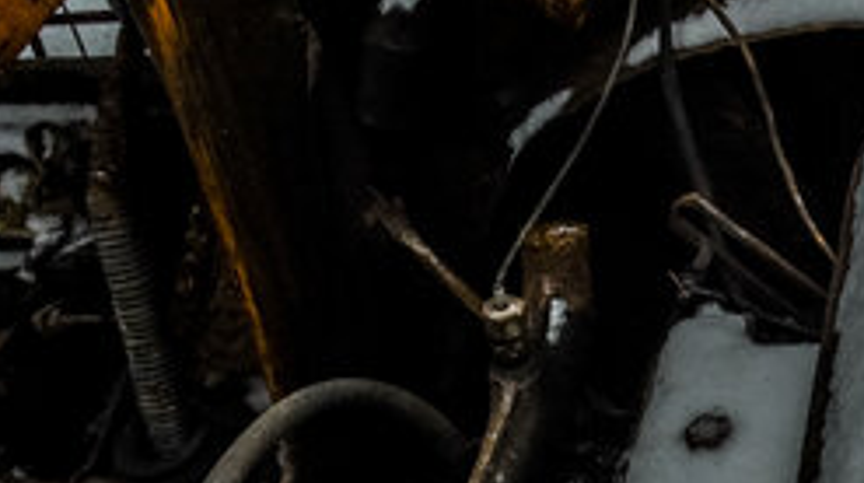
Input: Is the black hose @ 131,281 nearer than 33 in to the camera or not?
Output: nope
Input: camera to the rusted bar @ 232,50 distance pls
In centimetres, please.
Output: Estimated at 123.3 cm.
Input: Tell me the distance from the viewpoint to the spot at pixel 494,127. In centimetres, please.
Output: Maybe 137.2 cm.
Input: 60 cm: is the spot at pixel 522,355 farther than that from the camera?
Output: yep
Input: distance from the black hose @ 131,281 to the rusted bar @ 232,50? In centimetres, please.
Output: It's about 20.7 cm.
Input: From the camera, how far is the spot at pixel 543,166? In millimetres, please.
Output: Its depth is about 1357 mm.
